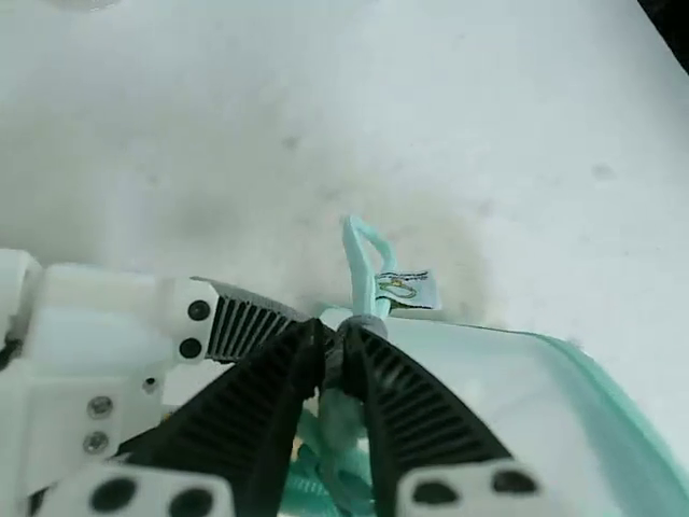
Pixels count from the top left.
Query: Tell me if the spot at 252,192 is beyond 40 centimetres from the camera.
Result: nope
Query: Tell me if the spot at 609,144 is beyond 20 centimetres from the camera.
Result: yep
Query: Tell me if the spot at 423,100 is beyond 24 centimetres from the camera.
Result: yep
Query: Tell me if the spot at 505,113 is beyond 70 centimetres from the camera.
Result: nope
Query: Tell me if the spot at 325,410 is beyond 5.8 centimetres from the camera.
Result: yep
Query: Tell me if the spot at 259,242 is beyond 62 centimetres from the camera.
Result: nope
